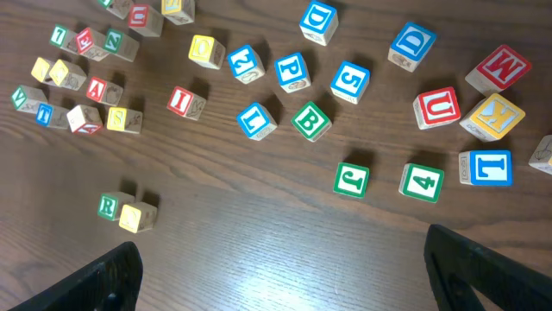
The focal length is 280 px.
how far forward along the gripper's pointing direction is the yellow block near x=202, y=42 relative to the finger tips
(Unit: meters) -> 0.287 m from the fingertips.
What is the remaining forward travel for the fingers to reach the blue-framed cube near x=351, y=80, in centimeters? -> 21.3 cm forward.
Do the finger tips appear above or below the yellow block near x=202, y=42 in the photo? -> The finger tips appear below the yellow block near x=202, y=42 in the photo.
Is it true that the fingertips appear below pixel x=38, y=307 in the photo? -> No.
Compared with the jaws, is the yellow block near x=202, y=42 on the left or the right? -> I'm going with left.
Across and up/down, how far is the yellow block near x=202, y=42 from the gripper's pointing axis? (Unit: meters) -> Move the gripper 0.087 m to the left and 0.054 m up.
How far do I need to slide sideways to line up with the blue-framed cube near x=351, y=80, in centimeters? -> Something like 7.7 cm to the right.
